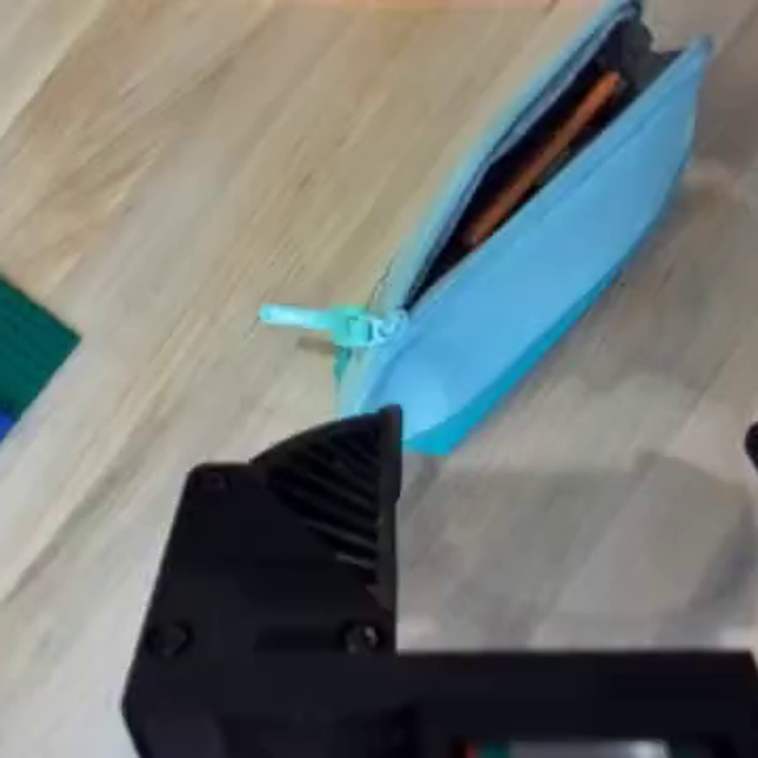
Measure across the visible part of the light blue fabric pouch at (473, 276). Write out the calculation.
Physical span ≈ 20.5 cm
Endpoints: (339, 395), (700, 78)
Apparent span = √((700 - 339)² + (395 - 78)²) = 480 px
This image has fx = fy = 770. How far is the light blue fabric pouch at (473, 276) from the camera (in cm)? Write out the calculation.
Distance from the camera = focal length × physical span / apparent span = 770 × 20.5 / 480 = 32.9 cm
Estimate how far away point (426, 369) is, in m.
0.331
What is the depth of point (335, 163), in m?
0.430
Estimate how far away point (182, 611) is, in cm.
11.3
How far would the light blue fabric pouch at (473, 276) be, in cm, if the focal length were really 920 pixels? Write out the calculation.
Distance from the camera = focal length × physical span / apparent span = 920 × 20.5 / 480 = 39.3 cm
